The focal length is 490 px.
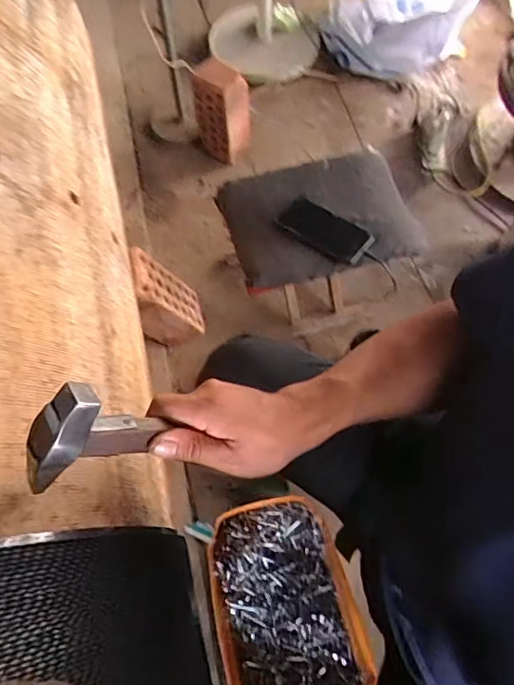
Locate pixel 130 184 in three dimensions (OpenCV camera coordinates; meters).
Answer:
(-0.320, -0.402, 1.198)

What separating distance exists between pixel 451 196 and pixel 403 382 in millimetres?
867

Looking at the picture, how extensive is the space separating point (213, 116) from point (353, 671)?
3.619 feet

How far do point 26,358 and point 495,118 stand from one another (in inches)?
53.03

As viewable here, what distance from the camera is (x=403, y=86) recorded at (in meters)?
1.32

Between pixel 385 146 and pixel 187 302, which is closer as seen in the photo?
pixel 187 302

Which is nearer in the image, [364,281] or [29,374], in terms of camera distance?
[29,374]

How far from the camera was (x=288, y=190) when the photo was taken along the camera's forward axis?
857 mm

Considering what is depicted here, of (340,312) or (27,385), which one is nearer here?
(27,385)

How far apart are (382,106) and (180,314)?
0.86 meters

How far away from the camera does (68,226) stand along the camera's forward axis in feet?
1.64

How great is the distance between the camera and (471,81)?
50.97 inches

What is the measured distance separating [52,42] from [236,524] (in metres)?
0.66

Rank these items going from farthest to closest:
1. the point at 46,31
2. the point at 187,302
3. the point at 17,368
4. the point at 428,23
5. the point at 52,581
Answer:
the point at 428,23 → the point at 187,302 → the point at 46,31 → the point at 17,368 → the point at 52,581

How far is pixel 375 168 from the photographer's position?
930 millimetres

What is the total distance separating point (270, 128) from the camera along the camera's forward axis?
1.30 meters

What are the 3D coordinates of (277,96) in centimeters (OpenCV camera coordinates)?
(5.7, -69.7, 133.5)

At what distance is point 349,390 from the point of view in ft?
1.41

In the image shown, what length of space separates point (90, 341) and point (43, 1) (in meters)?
0.55

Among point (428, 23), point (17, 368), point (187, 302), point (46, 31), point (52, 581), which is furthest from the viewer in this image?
point (428, 23)

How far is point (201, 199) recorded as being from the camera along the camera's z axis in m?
1.22

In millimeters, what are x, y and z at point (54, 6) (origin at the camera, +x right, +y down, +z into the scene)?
(-303, -505, 694)

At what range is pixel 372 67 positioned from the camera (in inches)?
52.30
